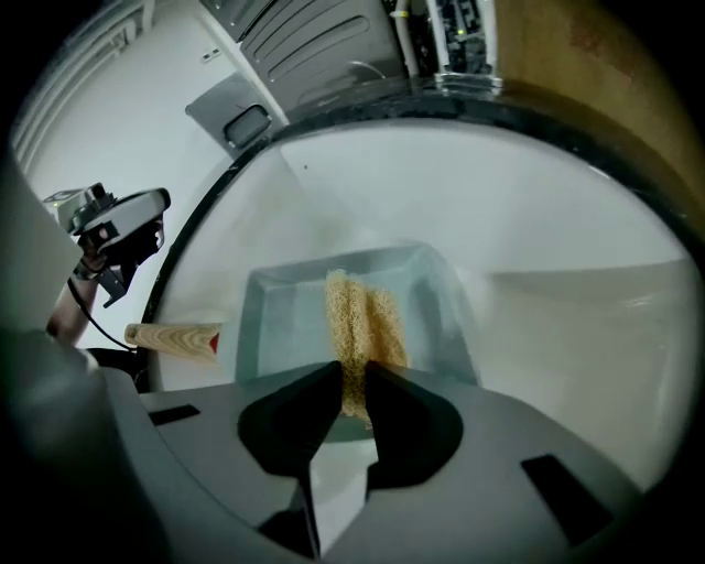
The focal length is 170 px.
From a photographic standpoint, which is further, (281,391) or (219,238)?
(219,238)

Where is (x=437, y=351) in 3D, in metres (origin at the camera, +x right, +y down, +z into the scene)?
(0.075, 0.064, 0.134)

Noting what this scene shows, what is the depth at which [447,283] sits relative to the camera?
0.492ft

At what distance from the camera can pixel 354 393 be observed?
100 mm

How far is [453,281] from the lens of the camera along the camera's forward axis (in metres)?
0.154

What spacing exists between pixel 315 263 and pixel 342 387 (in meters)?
0.118

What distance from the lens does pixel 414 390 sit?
6.5cm

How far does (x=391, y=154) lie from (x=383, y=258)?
0.329 feet

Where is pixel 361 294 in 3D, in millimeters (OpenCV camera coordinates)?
(5, 10, 116)

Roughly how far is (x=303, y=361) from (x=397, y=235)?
0.171 metres

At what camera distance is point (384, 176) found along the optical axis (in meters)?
0.134

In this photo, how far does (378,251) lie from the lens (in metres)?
0.171

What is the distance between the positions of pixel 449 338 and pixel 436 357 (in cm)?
2.2

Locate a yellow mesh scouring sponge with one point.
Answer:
(357, 318)

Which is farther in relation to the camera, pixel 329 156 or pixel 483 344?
pixel 329 156

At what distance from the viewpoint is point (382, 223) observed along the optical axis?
0.619 feet

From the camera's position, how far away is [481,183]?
86 millimetres

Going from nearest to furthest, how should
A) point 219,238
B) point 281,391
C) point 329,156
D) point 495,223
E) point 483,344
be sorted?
point 281,391 < point 495,223 < point 483,344 < point 329,156 < point 219,238
